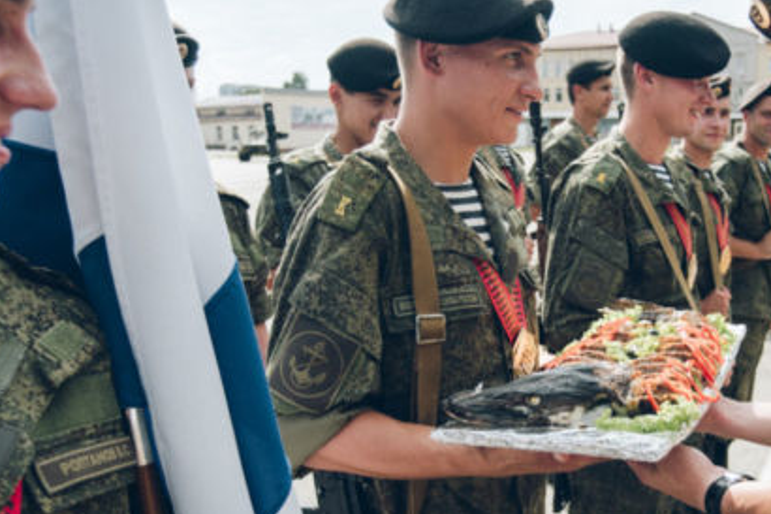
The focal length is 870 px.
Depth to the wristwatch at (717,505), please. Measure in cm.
~115.6 cm
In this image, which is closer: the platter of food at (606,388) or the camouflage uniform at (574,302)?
The platter of food
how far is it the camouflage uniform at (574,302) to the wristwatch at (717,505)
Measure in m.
~0.765 m
